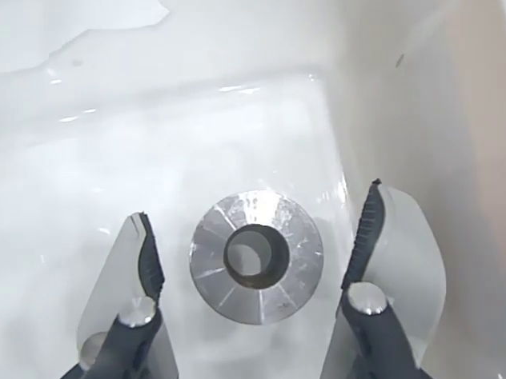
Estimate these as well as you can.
> Estimate the camera's range to the flat metal disc. Answer in centimetres. No need to be exact.
Approximately 11 cm.
> Does the width of the flat metal disc exceed 7.3 cm?
No.
